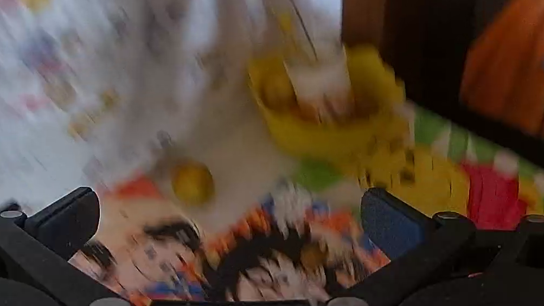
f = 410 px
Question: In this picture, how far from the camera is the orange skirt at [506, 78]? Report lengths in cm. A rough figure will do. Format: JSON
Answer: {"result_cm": 67}

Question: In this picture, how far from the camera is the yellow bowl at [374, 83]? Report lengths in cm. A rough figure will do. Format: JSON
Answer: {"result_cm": 58}

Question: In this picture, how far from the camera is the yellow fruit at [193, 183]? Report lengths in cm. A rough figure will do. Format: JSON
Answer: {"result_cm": 50}

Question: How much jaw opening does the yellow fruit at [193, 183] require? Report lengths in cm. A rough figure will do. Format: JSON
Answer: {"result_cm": 5}

